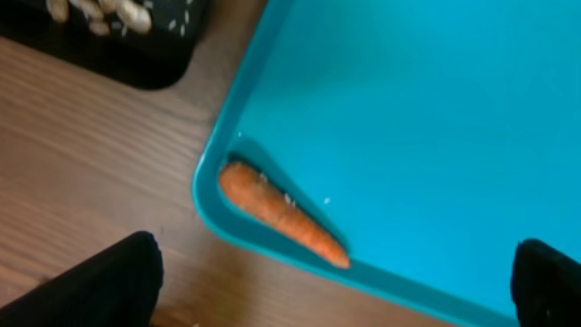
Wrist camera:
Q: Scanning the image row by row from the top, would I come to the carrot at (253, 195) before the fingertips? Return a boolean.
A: true
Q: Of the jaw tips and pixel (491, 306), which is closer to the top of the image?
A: the jaw tips
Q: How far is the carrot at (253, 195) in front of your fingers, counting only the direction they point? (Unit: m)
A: approximately 0.163 m
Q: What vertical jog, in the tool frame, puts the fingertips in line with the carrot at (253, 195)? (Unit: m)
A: 0.110 m down
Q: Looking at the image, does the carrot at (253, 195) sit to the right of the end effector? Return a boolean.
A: false
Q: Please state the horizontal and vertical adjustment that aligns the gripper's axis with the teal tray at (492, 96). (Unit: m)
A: 0.110 m right and 0.056 m down
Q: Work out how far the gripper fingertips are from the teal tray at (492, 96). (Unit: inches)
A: approximately 9.4 in
